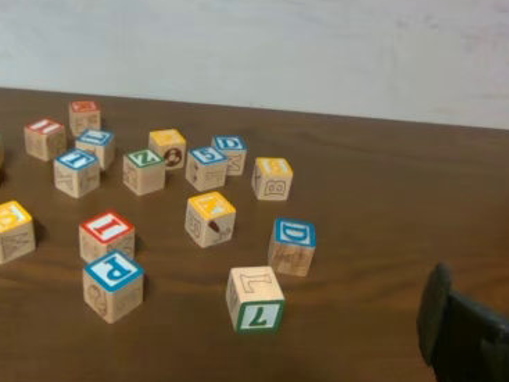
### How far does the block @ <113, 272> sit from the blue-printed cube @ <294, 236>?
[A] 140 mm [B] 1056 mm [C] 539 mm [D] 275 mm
A

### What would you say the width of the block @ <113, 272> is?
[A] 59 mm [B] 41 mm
B

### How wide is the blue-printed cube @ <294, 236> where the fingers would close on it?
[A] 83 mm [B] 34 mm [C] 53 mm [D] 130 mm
B

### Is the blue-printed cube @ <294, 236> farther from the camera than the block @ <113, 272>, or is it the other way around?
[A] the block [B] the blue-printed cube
B

